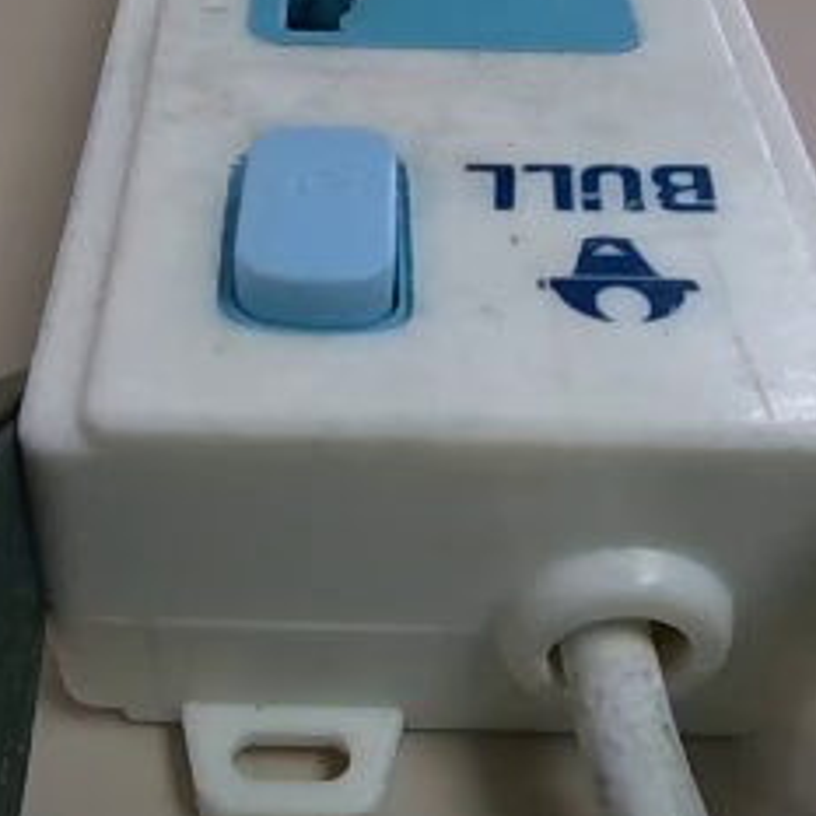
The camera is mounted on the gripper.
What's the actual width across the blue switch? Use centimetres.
~1.1 centimeters
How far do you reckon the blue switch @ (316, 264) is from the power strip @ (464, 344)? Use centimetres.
~1.1 centimeters
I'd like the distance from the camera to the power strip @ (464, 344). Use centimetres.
~8.9 centimeters
